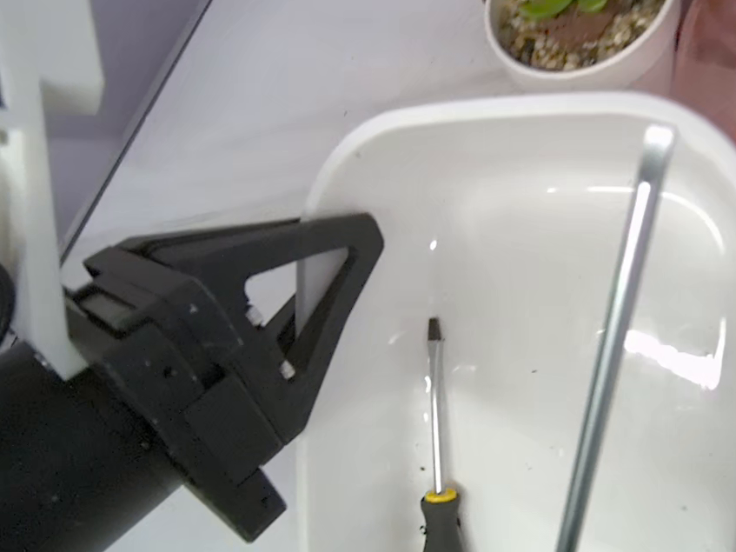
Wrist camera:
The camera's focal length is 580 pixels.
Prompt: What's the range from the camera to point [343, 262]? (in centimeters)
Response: 22.5

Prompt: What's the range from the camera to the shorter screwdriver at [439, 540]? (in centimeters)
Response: 25.1

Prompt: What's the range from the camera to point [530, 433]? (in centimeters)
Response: 23.9

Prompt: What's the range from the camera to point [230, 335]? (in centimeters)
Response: 18.0

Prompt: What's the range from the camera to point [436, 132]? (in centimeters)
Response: 19.9

